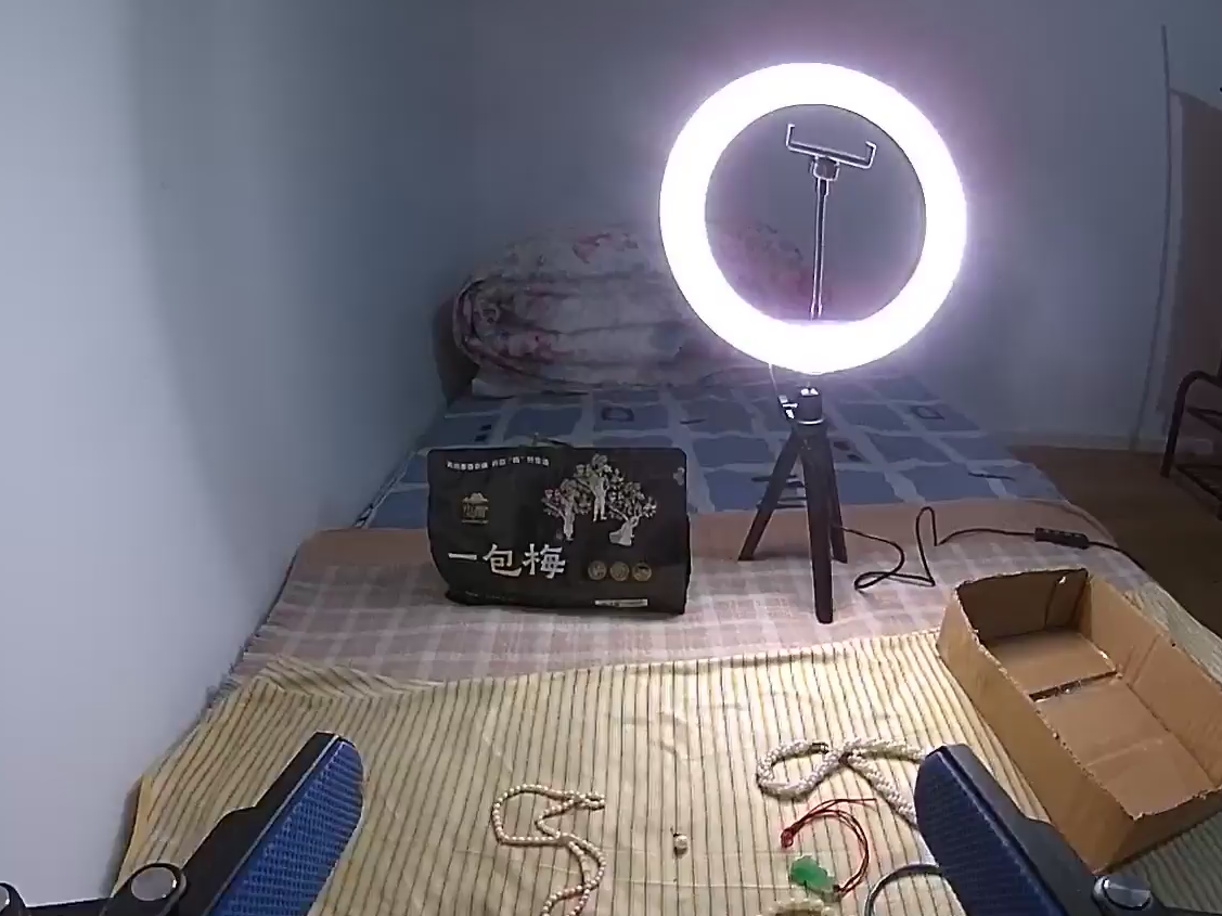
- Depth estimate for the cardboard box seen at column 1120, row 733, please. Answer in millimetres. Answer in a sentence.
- The z-distance from the camera to the cardboard box seen at column 1120, row 733 is 406 mm.
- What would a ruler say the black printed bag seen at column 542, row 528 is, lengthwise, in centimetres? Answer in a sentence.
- The span of the black printed bag seen at column 542, row 528 along its longest direction is 24 cm.
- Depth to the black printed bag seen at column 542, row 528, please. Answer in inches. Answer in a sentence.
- The black printed bag seen at column 542, row 528 appears at a camera distance of 23 in.
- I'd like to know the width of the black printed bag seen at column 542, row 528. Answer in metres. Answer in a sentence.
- Side to side, the width of the black printed bag seen at column 542, row 528 is about 0.14 m.
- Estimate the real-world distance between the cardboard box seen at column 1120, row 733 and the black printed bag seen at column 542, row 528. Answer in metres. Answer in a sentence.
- The segment joining the cardboard box seen at column 1120, row 733 and the black printed bag seen at column 542, row 528 has a length of 0.52 m.
